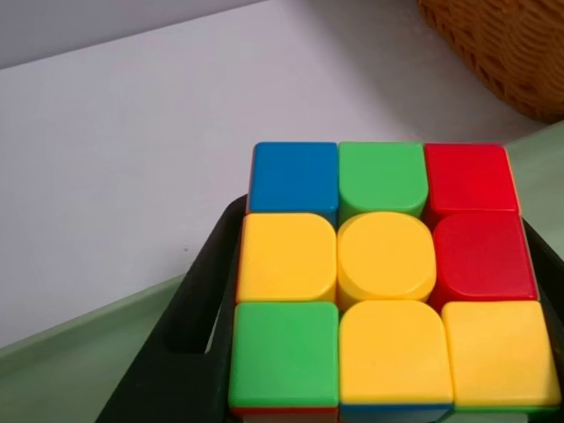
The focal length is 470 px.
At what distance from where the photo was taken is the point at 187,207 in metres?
0.208

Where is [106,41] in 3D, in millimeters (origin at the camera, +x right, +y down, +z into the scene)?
(-97, -94, 275)

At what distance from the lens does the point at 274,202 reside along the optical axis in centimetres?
10.1

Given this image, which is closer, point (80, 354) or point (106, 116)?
point (80, 354)

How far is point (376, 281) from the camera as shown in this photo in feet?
0.292

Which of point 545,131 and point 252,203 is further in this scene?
point 545,131

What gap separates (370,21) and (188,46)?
10.7 centimetres

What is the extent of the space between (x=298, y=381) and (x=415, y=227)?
0.039 metres

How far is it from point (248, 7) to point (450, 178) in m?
0.231

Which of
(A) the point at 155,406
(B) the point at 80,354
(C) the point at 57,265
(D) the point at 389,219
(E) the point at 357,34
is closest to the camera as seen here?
(A) the point at 155,406

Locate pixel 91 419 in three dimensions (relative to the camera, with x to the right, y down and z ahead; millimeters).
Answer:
(-61, 68, 157)

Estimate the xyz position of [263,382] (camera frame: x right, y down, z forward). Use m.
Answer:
(-0.003, 0.029, 0.080)

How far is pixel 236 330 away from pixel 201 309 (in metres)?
0.012

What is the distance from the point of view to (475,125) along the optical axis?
0.227 metres

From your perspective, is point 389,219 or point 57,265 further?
point 57,265

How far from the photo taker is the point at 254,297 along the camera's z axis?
0.292ft

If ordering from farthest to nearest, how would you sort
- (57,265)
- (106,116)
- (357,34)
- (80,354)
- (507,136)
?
(357,34)
(106,116)
(507,136)
(57,265)
(80,354)

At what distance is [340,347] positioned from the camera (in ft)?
0.273

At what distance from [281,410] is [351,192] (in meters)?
0.046

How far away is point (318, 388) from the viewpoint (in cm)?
7.9

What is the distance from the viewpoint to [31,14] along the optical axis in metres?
0.249

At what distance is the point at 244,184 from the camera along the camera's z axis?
213mm

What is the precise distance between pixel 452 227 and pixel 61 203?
17.6cm
